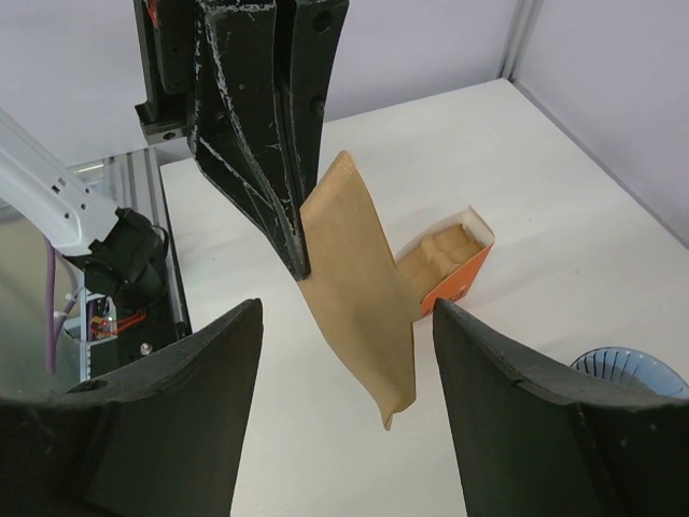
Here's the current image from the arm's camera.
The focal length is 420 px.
When you look at this picture and think about how far things are from the camera, which would you say is nearer, pixel (401, 86) or pixel (332, 390)?
Pixel (332, 390)

Pick the farther one: pixel (139, 322) or pixel (356, 152).
Pixel (356, 152)

Is pixel (227, 423) out past 90 mm from the camera? Yes or no?
Yes

